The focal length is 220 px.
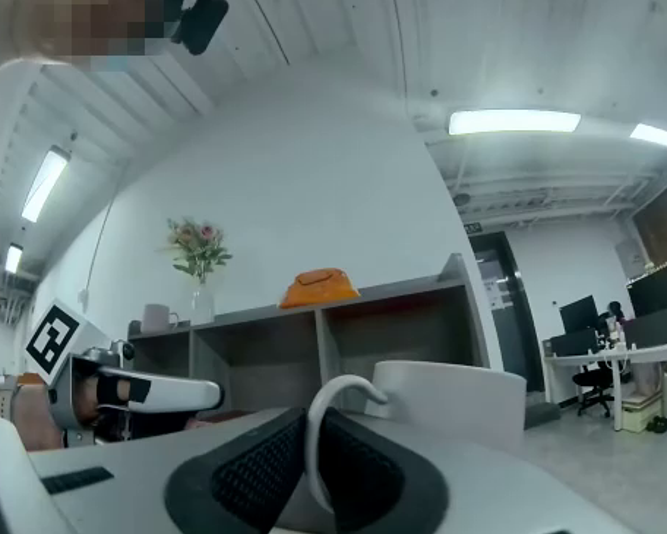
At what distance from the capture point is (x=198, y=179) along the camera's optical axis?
93.1cm

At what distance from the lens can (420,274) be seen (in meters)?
0.50

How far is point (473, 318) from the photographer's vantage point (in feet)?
1.05

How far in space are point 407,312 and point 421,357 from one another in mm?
103

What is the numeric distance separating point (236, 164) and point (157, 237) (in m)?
0.50

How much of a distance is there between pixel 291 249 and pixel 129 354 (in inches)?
19.17

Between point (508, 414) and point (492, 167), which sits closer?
point (508, 414)

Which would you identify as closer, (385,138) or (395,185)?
(395,185)

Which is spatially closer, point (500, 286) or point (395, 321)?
point (395, 321)

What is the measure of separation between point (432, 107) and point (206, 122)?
169.9cm

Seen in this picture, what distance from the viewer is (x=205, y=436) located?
0.06 meters

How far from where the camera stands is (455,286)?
13.84 inches

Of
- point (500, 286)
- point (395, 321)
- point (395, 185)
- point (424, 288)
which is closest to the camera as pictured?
point (424, 288)

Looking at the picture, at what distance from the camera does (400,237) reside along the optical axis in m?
0.55

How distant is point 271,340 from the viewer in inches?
19.53

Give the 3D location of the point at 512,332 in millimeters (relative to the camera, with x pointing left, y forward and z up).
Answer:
(-2461, 2498, -810)

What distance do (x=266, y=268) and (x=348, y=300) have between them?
1.065ft

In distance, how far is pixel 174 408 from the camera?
125 mm

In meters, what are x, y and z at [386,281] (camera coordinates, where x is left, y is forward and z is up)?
(-0.126, 0.516, -0.033)

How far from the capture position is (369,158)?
0.68 meters

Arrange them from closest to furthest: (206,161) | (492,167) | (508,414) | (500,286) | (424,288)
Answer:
(508,414) → (424,288) → (206,161) → (492,167) → (500,286)

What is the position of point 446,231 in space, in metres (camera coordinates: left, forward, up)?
(-0.281, 0.527, 0.092)

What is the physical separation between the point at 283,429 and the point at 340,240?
20.97 inches
